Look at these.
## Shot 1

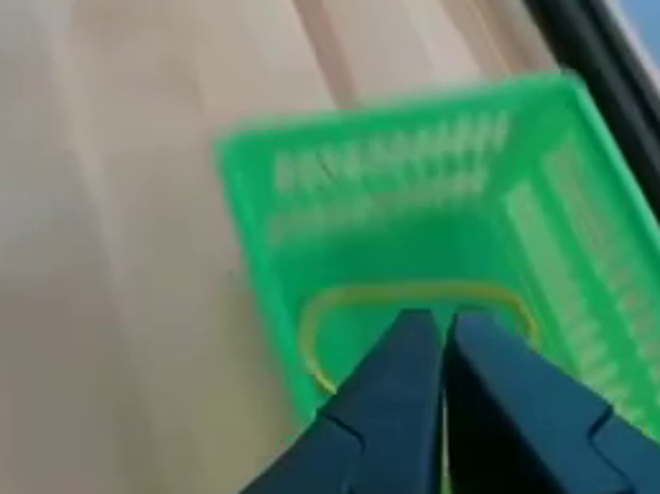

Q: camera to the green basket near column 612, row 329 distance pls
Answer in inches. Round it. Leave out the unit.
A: 10
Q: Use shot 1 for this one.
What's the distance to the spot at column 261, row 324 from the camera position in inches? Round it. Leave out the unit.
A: 10
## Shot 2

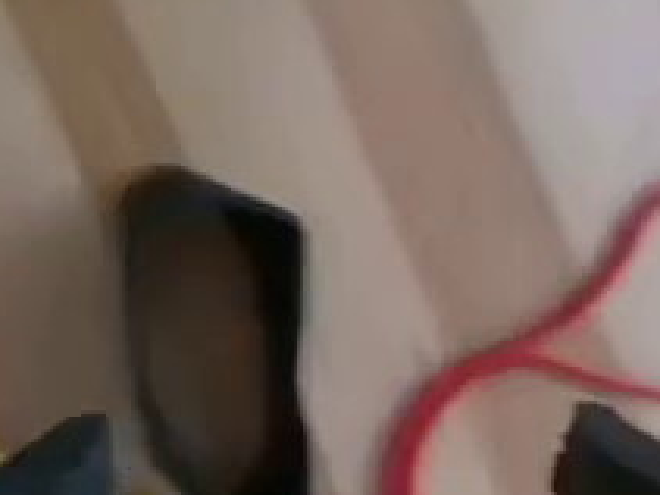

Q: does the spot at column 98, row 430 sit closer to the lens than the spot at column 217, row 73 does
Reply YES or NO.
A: YES.
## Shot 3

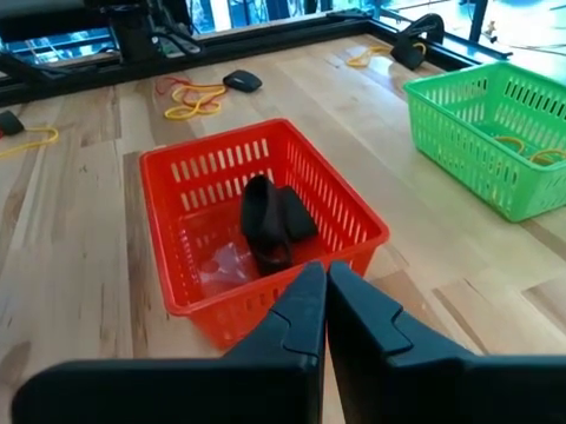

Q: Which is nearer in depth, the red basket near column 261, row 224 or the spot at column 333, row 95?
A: red basket near column 261, row 224
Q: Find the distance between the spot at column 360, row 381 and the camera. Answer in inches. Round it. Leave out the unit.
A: 3
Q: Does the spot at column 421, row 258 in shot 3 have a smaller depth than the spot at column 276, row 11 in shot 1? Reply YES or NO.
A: YES.
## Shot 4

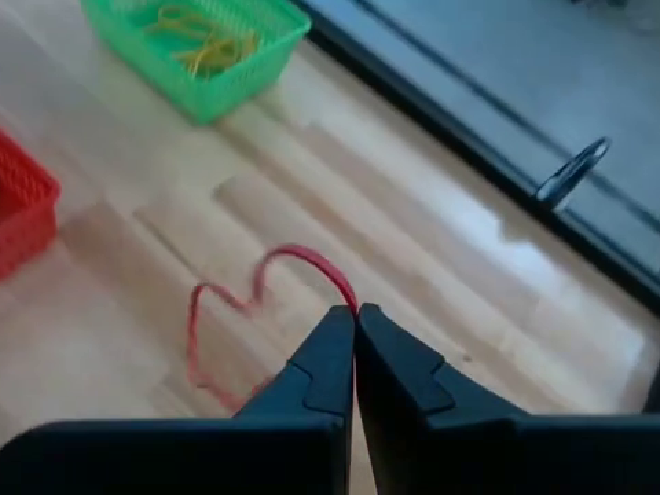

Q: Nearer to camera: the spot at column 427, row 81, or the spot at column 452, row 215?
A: spot at column 452, row 215
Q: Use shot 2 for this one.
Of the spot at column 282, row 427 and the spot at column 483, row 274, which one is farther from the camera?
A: spot at column 483, row 274
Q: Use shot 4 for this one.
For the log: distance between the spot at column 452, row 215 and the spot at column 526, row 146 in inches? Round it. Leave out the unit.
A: 63
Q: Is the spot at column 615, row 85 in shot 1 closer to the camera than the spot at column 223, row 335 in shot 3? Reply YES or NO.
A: NO.
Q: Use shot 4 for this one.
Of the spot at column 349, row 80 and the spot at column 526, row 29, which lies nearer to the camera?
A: spot at column 349, row 80
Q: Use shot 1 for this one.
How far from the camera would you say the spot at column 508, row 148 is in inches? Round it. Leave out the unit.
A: 10
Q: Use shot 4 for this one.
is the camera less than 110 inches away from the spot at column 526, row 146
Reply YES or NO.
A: YES.
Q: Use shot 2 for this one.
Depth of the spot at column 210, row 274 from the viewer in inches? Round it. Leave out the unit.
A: 6
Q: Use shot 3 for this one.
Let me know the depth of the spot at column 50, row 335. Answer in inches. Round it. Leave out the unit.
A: 9
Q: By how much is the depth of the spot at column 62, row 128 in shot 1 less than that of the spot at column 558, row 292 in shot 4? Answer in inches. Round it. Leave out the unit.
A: 4
